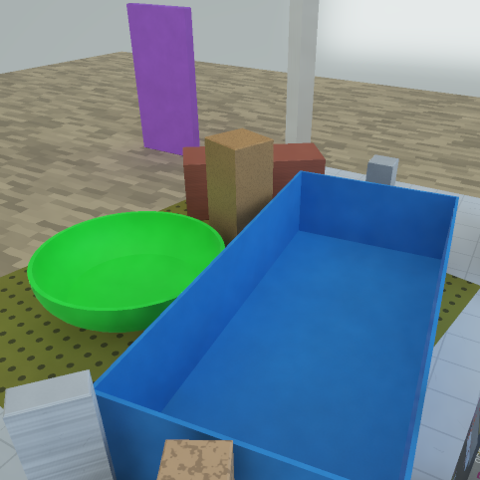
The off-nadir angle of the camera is 61°.
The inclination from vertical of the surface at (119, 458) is 0°.
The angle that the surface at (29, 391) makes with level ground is 0°.
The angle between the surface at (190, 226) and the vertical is 7°.
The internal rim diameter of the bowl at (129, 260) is 0.127 metres.
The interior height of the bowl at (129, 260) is 0.030 metres.
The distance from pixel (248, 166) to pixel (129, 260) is 0.123 metres.
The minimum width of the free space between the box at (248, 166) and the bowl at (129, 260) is 0.012 metres.
